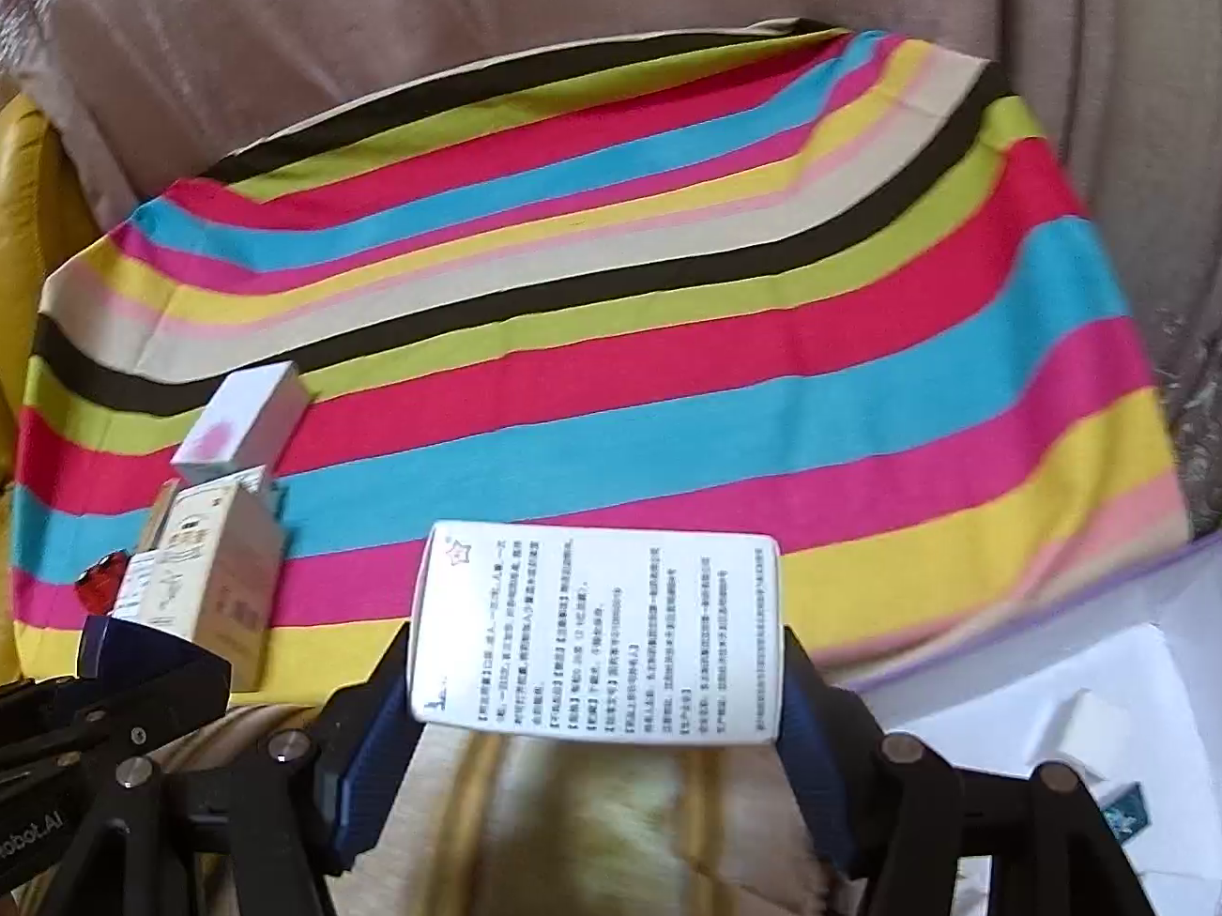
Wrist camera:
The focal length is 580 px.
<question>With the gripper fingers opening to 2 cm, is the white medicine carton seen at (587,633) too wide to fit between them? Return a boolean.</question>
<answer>True</answer>
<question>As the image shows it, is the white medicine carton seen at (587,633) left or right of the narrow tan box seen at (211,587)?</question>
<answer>Right.</answer>
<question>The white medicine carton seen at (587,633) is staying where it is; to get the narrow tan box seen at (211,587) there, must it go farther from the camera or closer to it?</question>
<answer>Closer.</answer>
